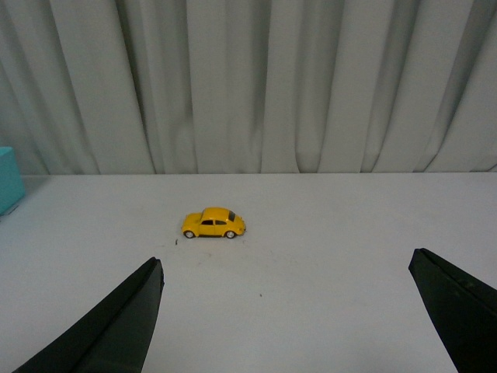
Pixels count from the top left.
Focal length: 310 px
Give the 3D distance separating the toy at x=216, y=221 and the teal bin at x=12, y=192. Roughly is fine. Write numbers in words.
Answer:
four hundred twenty-six millimetres
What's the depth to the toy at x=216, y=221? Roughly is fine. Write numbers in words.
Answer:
four hundred eighty-five millimetres
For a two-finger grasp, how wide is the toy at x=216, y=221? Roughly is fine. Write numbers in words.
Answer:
forty-eight millimetres
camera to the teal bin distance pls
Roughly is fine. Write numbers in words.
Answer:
five hundred ninety-six millimetres
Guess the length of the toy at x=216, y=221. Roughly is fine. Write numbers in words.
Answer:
ninety-nine millimetres
